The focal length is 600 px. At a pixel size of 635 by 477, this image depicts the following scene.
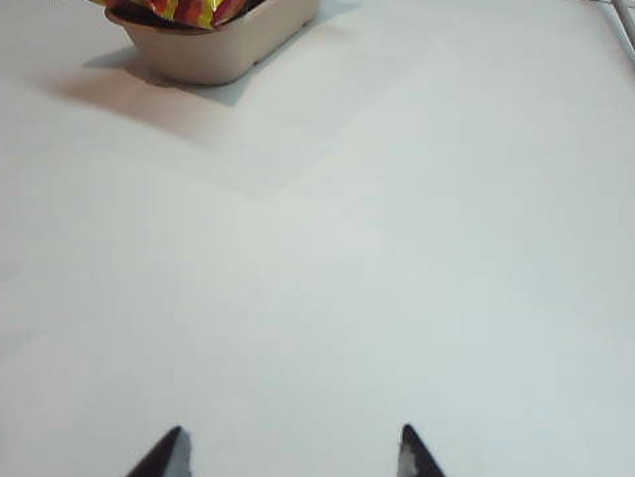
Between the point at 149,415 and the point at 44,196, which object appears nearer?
the point at 149,415

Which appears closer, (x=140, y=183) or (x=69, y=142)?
(x=140, y=183)

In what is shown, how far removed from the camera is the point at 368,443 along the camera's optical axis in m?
0.22

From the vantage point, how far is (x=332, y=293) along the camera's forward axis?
0.28 metres

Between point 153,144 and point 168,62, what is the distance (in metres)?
0.07

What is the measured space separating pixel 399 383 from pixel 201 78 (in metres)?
0.28

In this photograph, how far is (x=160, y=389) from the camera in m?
0.25

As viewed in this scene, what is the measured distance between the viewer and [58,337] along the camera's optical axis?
27.3cm

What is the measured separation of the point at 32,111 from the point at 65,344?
0.724 feet

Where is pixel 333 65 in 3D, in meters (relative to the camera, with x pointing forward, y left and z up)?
(0.436, -0.012, 0.127)

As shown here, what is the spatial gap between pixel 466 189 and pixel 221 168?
14.2 centimetres

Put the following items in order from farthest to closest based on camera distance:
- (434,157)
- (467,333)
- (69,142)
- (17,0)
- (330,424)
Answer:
1. (17,0)
2. (69,142)
3. (434,157)
4. (467,333)
5. (330,424)

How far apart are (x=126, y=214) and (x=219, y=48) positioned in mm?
138

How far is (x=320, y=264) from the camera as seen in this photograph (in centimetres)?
28.9

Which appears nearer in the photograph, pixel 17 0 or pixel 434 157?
pixel 434 157

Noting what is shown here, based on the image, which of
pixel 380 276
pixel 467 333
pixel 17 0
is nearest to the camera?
pixel 467 333

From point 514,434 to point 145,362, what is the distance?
0.15 m

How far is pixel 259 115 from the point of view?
1.290 feet

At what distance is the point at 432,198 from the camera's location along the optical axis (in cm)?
31.6

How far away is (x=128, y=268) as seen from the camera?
0.983ft

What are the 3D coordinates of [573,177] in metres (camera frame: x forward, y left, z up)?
(0.318, -0.139, 0.033)

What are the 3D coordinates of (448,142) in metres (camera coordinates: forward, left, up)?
(0.352, -0.078, 0.058)

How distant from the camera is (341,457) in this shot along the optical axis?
219 mm
